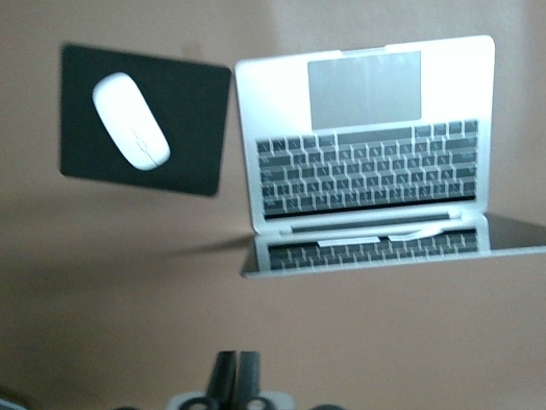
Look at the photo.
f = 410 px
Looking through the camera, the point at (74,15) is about 47.4cm away.
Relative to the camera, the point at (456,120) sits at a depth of 49.9cm.
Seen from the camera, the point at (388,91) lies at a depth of 49.1cm.
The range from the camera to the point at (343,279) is 55.0cm.
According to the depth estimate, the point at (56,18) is 47.4cm from the camera.
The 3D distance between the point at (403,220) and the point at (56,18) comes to 48.9cm.
